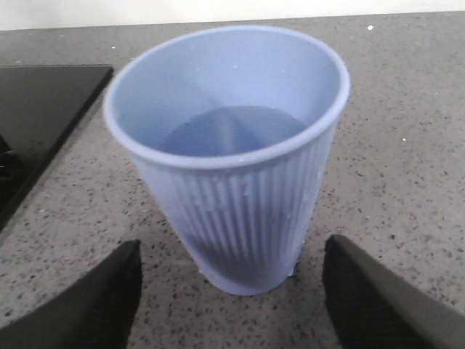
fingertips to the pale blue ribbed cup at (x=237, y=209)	0.7 in
